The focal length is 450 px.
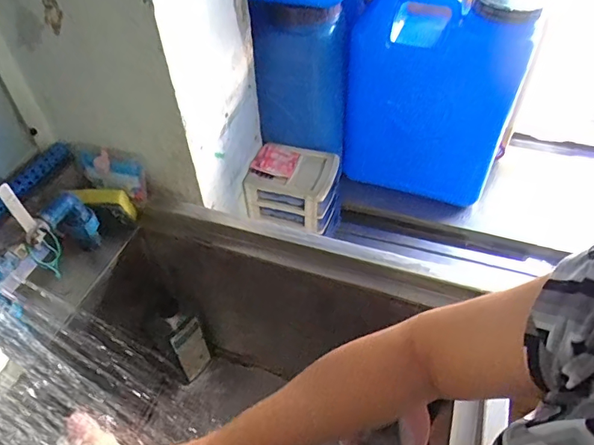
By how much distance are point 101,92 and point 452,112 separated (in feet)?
2.49

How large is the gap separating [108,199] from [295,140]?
48.5 centimetres

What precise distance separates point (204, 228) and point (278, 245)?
4.90 inches

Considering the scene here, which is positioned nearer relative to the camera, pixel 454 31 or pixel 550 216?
pixel 454 31

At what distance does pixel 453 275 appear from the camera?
0.98 metres

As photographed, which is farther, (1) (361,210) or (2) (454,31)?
(1) (361,210)

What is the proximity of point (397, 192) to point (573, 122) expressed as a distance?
66.9 centimetres

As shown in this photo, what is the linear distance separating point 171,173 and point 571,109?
1160mm

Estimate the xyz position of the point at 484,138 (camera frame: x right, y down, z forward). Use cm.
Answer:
(47.2, -21.1, 114.1)

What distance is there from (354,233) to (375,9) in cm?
46.9

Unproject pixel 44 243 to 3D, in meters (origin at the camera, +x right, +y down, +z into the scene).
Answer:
(-0.338, 0.029, 0.606)

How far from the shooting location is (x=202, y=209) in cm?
73.2

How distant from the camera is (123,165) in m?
0.72

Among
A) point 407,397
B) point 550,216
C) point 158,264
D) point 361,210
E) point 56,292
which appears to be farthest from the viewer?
point 550,216

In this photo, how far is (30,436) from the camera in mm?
586

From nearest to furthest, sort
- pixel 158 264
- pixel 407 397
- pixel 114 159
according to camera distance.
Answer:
pixel 407 397 → pixel 114 159 → pixel 158 264

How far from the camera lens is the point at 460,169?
1231 millimetres

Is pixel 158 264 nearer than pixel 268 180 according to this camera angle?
Yes

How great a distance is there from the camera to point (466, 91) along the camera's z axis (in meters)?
0.99

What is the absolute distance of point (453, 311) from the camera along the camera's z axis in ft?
1.25

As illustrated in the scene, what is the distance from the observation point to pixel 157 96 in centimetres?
62.1

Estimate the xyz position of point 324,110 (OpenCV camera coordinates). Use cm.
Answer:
(6.1, -25.4, 102.6)

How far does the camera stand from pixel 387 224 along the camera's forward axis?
1181mm
